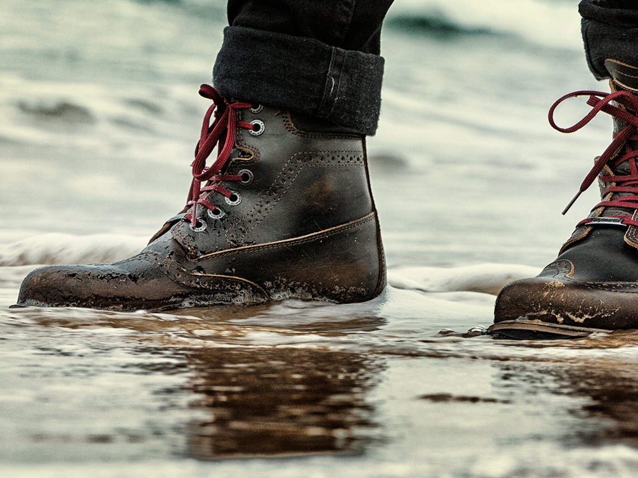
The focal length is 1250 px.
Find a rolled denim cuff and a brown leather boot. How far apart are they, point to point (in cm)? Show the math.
Rolled denim cuff: pixel (301, 76), depth ~ 99.3 cm
Brown leather boot: pixel (249, 225), depth ~ 99.9 cm
Offset across the image ~ 12.6 cm
Depth offset = 99.9 - 99.3 = 0.6 cm
Straight-line distance = sqrt(offset across the image**2 + depth offset**2) = sqrt(12.6**2 + 0.6**2) = 12.6 cm
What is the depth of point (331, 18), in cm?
100.6
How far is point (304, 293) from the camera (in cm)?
100.9
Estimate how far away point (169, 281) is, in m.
0.97
